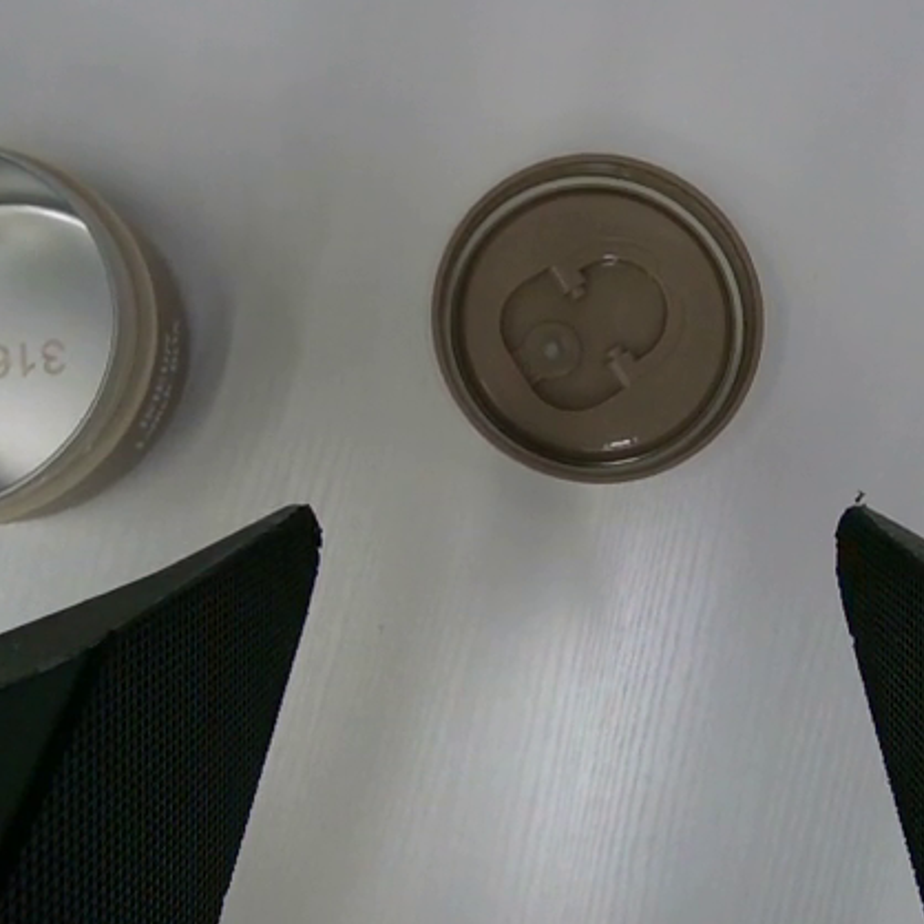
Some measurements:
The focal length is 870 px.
I'm curious how wide the brown lid at (600, 317) is. (in cm) Round it. Leave out the unit. 11
In the actual world, the round metal lunch box tin at (34, 321) is how far from the brown lid at (600, 317), in cm? Round it. Leave out the unit. 19
